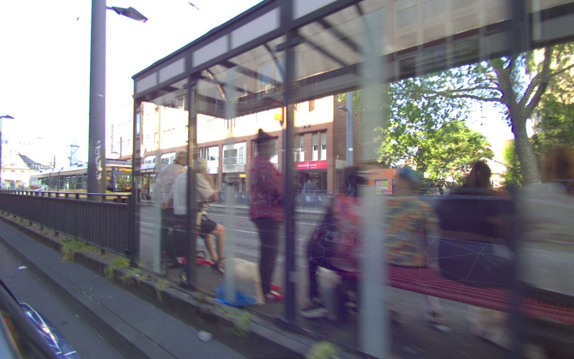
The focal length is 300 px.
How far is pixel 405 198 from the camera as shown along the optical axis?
2180mm

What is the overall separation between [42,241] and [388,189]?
781cm

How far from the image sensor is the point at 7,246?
6.81 m

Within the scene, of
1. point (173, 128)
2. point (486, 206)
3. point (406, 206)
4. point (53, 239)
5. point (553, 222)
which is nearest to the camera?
point (553, 222)

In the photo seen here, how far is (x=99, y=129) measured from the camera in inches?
221

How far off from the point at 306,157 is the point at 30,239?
840 centimetres

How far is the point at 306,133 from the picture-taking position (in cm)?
212

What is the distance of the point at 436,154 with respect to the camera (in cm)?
2708

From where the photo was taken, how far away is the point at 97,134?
561cm

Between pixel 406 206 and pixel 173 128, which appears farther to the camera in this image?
pixel 173 128

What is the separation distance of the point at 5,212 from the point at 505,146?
6759 centimetres

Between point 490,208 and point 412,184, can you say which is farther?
point 412,184

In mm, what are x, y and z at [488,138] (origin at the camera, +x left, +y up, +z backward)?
(-28301, 5313, -40944)

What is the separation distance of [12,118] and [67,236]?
12587mm

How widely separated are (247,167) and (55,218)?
19.6 feet

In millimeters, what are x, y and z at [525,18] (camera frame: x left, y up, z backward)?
(-1109, 708, -1363)

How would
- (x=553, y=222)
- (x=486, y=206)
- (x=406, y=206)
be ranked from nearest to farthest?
(x=553, y=222) < (x=486, y=206) < (x=406, y=206)

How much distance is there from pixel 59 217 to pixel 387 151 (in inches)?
277

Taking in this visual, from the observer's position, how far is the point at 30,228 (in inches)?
311

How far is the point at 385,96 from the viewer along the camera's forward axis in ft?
5.80

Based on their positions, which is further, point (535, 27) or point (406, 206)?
point (406, 206)

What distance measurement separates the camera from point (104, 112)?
5714 mm

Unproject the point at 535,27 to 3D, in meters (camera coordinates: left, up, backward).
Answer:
(-1.12, 0.65, -1.32)
